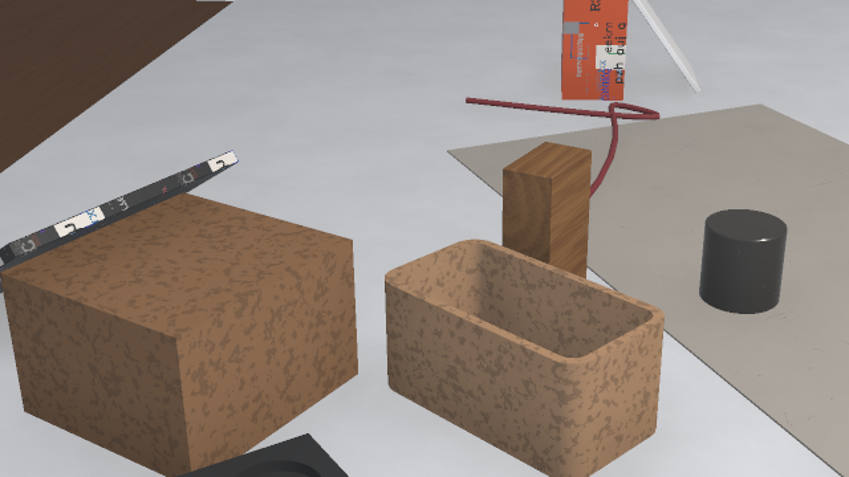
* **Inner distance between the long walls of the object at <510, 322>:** 54 millimeters
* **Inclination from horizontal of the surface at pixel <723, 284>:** 90°
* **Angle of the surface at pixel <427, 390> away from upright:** 0°
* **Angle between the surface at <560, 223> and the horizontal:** 90°
